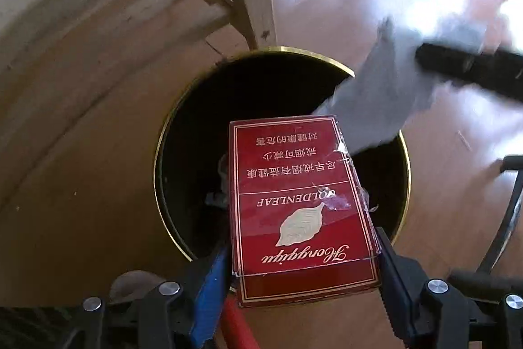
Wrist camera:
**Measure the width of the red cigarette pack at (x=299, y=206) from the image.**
The red cigarette pack at (x=299, y=206) is approximately 5.8 centimetres in width.

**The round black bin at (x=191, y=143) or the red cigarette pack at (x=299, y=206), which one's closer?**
In the depth comparison of the red cigarette pack at (x=299, y=206) and the round black bin at (x=191, y=143), the closer one is the red cigarette pack.

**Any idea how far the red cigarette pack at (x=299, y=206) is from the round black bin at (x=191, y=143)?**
The 3D distance between the red cigarette pack at (x=299, y=206) and the round black bin at (x=191, y=143) comes to 21.6 centimetres.

